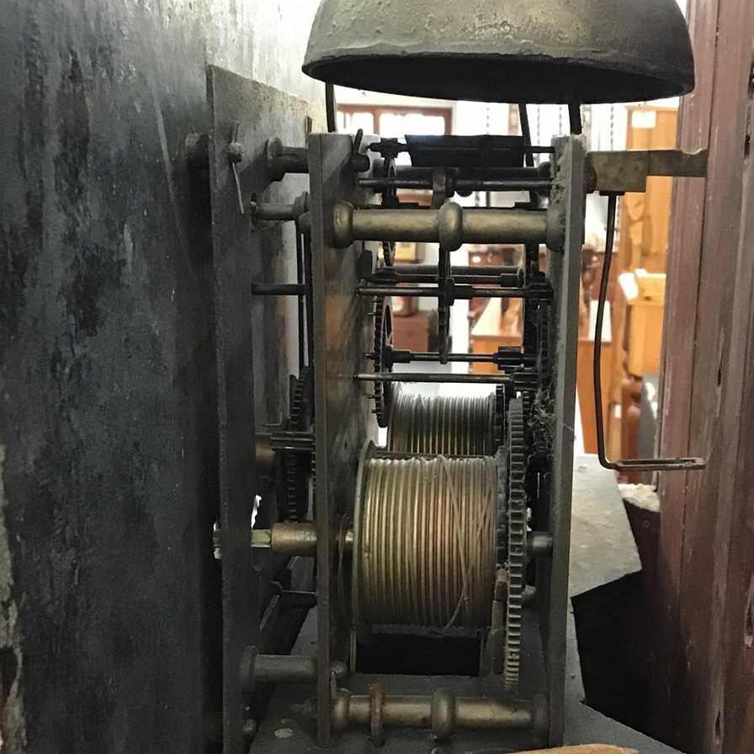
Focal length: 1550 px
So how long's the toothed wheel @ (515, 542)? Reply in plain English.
Around 8.6 cm long.
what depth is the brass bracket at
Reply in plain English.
Around 44.2 cm.
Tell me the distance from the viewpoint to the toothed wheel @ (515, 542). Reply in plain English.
Looks like 45.0 cm.
